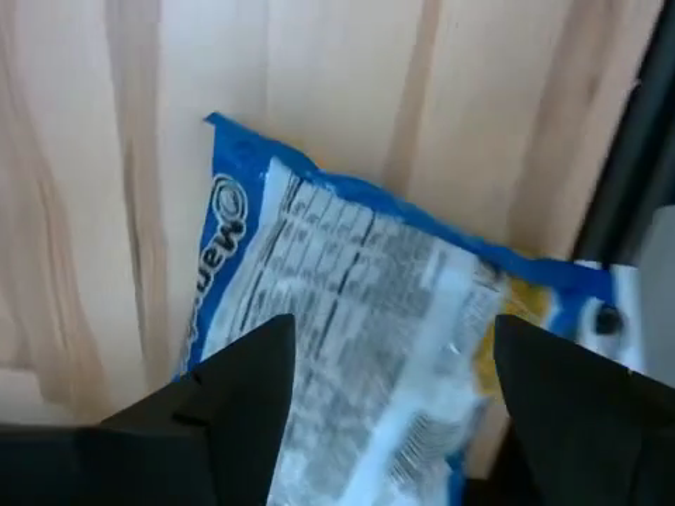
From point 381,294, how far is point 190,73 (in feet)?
0.302

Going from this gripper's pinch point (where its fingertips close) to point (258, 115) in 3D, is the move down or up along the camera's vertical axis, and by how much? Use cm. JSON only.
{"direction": "up", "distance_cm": 6.5}

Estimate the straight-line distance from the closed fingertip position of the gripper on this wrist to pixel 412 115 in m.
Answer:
0.078

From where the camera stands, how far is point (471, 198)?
164 mm

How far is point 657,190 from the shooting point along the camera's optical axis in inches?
5.92

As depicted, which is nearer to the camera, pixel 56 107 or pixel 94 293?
pixel 56 107

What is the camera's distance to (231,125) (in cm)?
13.9

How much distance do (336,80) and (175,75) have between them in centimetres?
5.0

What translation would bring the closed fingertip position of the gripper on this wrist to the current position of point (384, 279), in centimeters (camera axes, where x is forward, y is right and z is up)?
(4.0, 0.2, 1.2)

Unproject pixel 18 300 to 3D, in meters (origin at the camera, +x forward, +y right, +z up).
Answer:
(0.174, -0.120, -0.018)

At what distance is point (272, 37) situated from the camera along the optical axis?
139 mm

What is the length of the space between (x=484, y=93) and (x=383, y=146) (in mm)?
37

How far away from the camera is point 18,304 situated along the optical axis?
17.4cm

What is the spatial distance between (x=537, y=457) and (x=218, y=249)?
0.109 m

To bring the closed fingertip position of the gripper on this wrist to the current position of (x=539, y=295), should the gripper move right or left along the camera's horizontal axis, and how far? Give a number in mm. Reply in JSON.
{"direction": "right", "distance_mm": 54}

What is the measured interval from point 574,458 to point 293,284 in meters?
0.096

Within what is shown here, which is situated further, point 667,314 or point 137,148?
point 667,314

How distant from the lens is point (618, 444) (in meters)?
0.063

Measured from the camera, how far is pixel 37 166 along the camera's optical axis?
0.153 meters

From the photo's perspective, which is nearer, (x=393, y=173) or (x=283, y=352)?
(x=283, y=352)

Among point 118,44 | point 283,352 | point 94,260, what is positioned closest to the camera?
point 283,352

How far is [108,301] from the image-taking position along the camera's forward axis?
176 mm

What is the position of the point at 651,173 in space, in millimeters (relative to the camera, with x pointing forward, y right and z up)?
(151, 108, 27)

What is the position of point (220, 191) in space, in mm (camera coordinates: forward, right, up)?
(144, -37, 19)

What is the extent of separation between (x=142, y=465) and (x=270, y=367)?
1.58 inches

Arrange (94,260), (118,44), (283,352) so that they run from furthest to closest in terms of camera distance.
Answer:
1. (94,260)
2. (118,44)
3. (283,352)

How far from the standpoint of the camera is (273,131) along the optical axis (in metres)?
0.151
